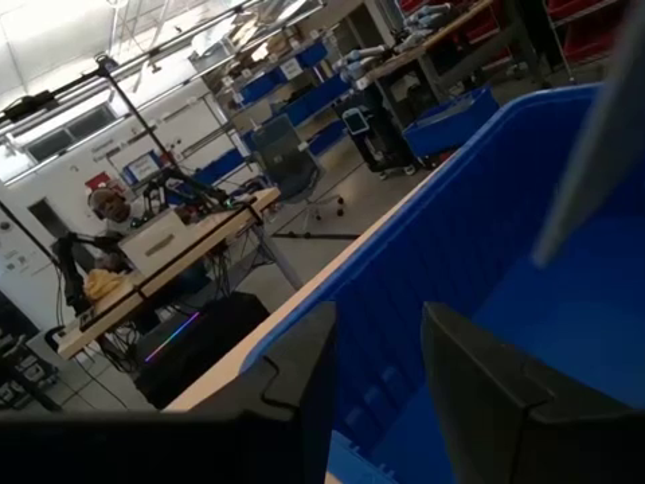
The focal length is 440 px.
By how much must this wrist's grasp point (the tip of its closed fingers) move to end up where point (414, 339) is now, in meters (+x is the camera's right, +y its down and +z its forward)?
(0.092, 0.094, 0.393)

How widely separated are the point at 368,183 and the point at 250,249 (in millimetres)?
2063

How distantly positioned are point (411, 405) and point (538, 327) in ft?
0.583

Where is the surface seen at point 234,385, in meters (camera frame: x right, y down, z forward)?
(-0.013, 0.021, 0.065)

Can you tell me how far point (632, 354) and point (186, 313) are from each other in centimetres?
221.2

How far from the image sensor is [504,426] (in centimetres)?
6.5

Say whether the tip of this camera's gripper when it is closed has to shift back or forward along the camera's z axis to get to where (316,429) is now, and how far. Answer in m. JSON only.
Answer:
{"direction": "back", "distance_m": 0.036}

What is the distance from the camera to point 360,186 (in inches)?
175.35

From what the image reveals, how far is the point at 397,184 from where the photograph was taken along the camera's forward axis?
150.86 inches

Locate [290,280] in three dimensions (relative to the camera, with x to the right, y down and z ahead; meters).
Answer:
(-0.192, 0.238, 2.715)

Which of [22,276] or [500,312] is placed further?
[22,276]

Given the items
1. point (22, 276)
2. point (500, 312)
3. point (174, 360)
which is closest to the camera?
point (500, 312)

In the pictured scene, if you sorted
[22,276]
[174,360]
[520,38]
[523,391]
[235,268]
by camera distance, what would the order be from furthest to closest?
[22,276] → [520,38] → [235,268] → [174,360] → [523,391]

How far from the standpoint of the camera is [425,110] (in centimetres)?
349.9

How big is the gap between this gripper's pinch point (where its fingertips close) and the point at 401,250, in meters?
0.380

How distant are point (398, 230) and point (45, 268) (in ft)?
16.904

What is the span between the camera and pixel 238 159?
550.9 cm

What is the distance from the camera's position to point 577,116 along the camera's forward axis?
0.556 meters

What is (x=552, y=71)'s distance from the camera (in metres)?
3.457

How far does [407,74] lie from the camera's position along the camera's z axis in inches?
136.87

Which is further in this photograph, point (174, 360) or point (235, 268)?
point (235, 268)

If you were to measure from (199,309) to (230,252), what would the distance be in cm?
34.0

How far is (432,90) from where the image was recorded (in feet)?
10.916

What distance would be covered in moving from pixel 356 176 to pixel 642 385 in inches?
176.69

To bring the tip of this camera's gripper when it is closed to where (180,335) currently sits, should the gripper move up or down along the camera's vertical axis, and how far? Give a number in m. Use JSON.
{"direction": "down", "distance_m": 0.428}

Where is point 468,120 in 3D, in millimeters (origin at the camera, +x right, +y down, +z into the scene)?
(937, -780, 2740)

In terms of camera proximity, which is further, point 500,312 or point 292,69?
point 292,69
